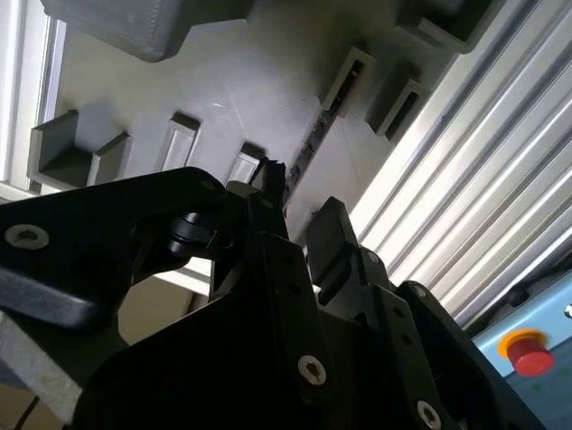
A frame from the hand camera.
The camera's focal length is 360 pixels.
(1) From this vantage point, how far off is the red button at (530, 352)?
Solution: 0.270m
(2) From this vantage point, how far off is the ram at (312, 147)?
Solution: 0.230m
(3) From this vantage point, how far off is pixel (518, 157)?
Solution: 0.244m
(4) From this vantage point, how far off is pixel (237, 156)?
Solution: 0.235m
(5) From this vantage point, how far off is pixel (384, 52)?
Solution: 0.207m
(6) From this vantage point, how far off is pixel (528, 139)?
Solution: 0.238m
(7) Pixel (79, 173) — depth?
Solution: 0.226m
